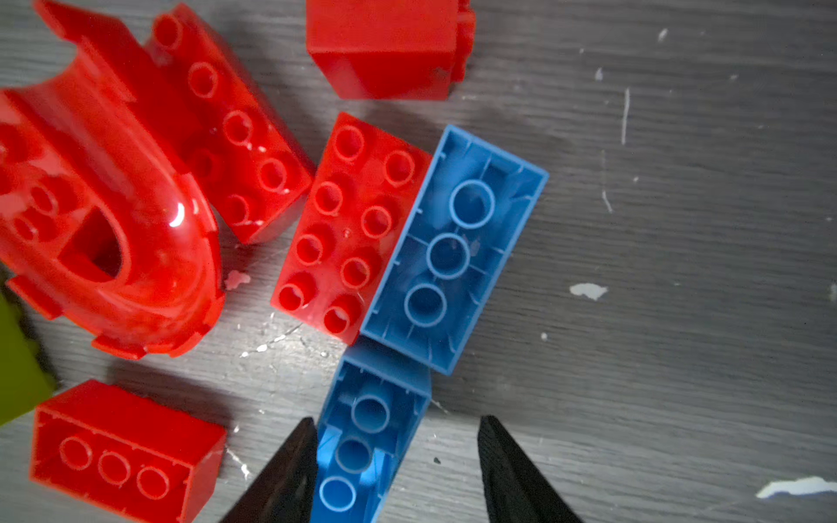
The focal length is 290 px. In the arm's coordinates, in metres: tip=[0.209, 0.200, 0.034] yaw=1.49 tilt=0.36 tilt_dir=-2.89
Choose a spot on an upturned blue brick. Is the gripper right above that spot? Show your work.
Upturned blue brick: at (363, 453)
Spot straight below the gripper: (408, 423)
Gap right in the picture ≈ -0.016 m
Gap up in the picture ≈ -0.013 m
Picture right, in the arm's axes = (cos(yaw), sin(yaw)) = (cos(1.49), sin(1.49)) = (0.081, 0.997)
Picture up, in the arm's axes = (-sin(yaw), cos(yaw)) = (-0.997, 0.081)
Move = gap right × picture right + gap up × picture up = -0.016 × (0.081, 0.997) + (-0.013) × (-0.997, 0.081) = (0.012, -0.017) m
Goal = tip + move = (0.209, 0.200) + (0.012, -0.017) = (0.221, 0.183) m
Length of the move = √(0.012² + (-0.017)²) = 0.021 m
Lined up (within 0.02 m)? 0.021 ≥ 0.02, so no
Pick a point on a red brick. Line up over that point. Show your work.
Red brick: at (348, 227)
Spot straight below the gripper: (408, 423)
Gap right in the picture ≈ -0.020 m
Gap up in the picture ≈ 0.061 m
Picture right, in the arm's axes = (cos(yaw), sin(yaw)) = (cos(1.49), sin(1.49)) = (0.081, 0.997)
Picture up, in the arm's axes = (-sin(yaw), cos(yaw)) = (-0.997, 0.081)
Move = gap right × picture right + gap up × picture up = -0.020 × (0.081, 0.997) + 0.061 × (-0.997, 0.081) = (-0.062, -0.015) m
Goal = tip + move = (0.209, 0.200) + (-0.062, -0.015) = (0.147, 0.185) m
Length of the move = √((-0.062)² + (-0.015)²) = 0.064 m
Lined up before moving (within 0.02 m)? 0.064 ≥ 0.02, so no
